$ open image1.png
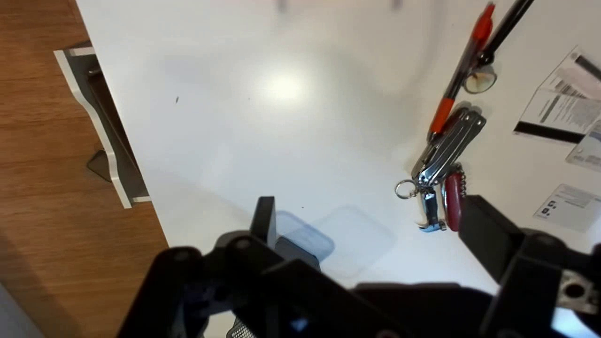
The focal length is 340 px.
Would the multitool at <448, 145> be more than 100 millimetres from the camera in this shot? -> yes
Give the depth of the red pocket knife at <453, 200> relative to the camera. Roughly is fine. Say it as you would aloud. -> four hundred two millimetres
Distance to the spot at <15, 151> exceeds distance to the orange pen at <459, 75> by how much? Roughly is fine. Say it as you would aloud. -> nine hundred sixteen millimetres
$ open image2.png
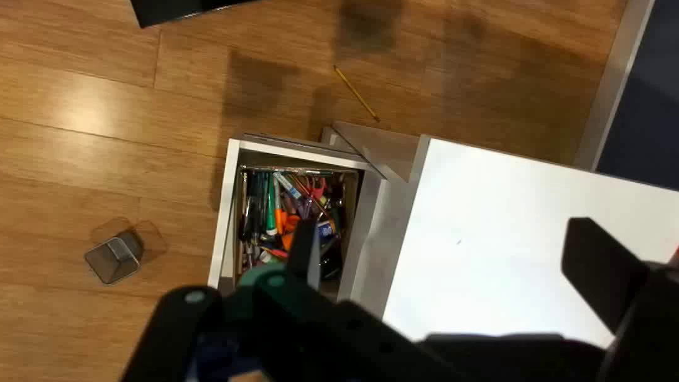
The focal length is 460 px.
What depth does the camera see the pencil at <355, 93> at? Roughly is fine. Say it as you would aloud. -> one thousand two hundred forty-six millimetres
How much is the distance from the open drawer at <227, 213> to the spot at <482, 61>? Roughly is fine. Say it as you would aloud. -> eight hundred ninety-seven millimetres
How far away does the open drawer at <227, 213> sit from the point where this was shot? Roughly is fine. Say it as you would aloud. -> seven hundred sixty-eight millimetres
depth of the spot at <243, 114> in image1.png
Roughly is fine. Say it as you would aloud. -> three hundred sixty-one millimetres
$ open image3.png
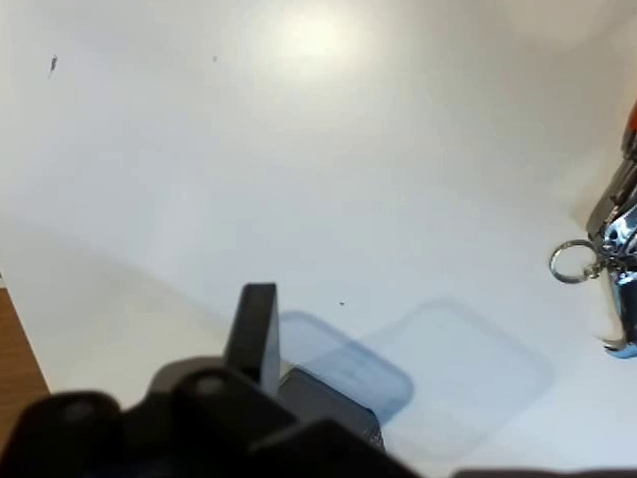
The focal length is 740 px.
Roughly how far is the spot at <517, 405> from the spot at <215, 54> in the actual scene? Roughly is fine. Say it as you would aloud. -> two hundred seventy-two millimetres
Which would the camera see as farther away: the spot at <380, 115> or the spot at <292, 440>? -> the spot at <380, 115>
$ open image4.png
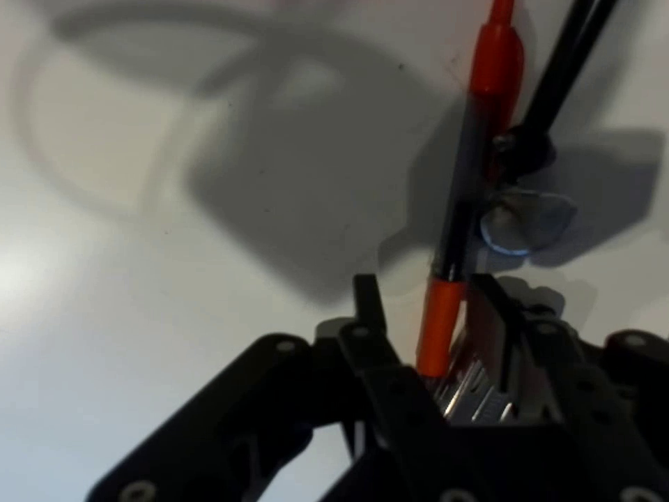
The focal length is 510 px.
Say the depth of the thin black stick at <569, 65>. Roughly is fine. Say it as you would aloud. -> one hundred fifty-one millimetres
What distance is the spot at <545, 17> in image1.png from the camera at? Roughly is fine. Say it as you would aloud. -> three hundred twenty-three millimetres
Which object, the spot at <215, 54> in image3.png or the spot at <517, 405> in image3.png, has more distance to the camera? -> the spot at <517, 405> in image3.png
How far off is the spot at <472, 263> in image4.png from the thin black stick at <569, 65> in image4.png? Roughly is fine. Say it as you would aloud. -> sixty-eight millimetres
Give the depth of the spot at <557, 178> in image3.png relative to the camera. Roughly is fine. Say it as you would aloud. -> three hundred sixty-five millimetres
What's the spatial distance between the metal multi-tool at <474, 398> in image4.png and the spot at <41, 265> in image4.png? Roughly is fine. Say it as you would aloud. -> one hundred sixty-three millimetres
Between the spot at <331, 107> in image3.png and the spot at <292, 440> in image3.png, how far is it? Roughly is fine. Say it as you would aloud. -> two hundred sixty-five millimetres
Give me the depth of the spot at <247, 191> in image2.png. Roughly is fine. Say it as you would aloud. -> eight hundred twenty-seven millimetres
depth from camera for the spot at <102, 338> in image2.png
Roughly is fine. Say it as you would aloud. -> one thousand three hundred thirty-nine millimetres
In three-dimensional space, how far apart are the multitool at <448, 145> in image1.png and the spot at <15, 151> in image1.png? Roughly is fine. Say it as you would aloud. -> one thousand four hundred ninety-nine millimetres
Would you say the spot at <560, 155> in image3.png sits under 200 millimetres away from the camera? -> no
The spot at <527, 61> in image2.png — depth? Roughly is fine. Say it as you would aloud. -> one thousand three hundred twenty-five millimetres
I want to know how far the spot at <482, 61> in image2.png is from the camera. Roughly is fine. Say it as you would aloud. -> one thousand two hundred ninety-six millimetres
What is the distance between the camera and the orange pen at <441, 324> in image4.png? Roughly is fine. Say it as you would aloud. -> one hundred seventy-eight millimetres
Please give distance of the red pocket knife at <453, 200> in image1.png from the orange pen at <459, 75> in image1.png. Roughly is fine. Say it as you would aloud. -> one hundred forty-three millimetres
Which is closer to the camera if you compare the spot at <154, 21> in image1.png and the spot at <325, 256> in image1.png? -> the spot at <154, 21> in image1.png
